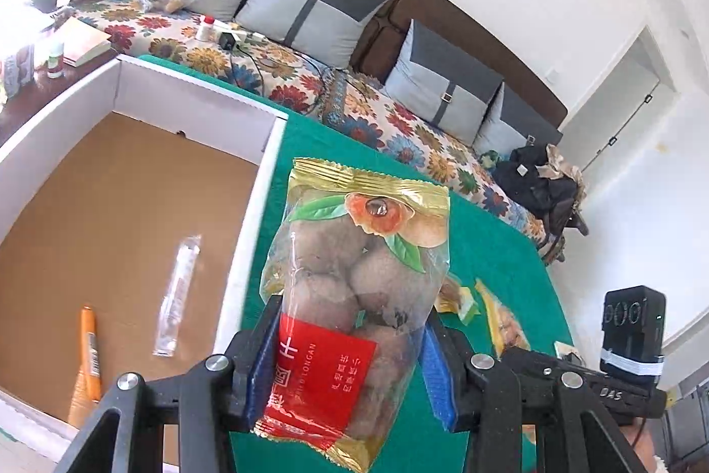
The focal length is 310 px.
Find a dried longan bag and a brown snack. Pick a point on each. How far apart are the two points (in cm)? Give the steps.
Dried longan bag: at (356, 263), depth ≈ 9.9 cm
Brown snack: at (322, 300), depth ≈ 9.4 cm
Difference across the image ≈ 1.5 cm
Depth difference = 9.9 - 9.4 = 0.5 cm
Straight-line distance = sqrt(difference across the image^2 + depth difference^2) = sqrt(1.5^2 + 0.5^2) = 1.6 cm
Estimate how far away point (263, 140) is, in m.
0.483
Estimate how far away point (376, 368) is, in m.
0.094
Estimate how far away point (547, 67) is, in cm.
143.5
